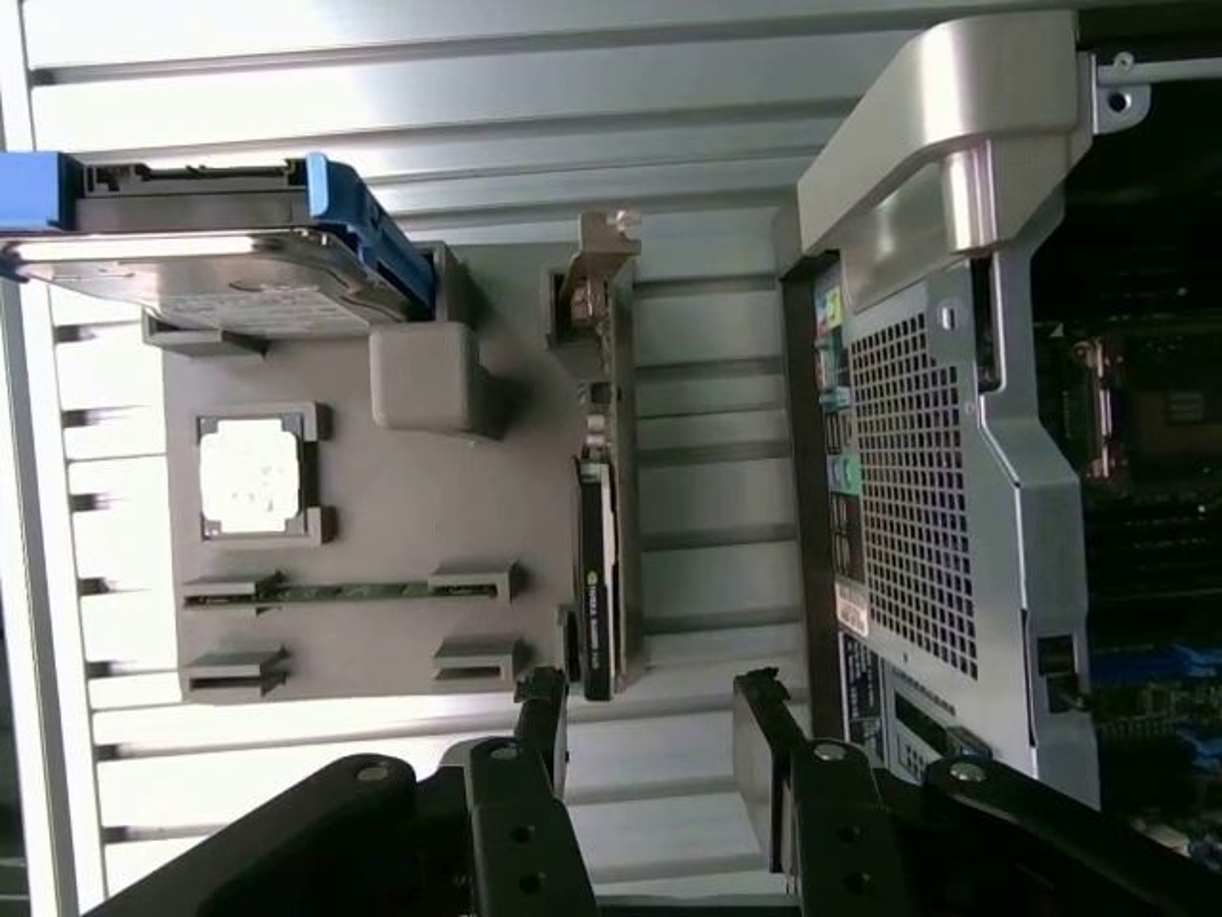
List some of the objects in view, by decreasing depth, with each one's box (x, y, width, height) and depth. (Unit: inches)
1. silver CPU chip: [197, 405, 128, 143]; 13.0 in
2. green RAM stick: [185, 581, 311, 27]; 13.0 in
3. hard drive: [0, 153, 435, 187]; 8.3 in

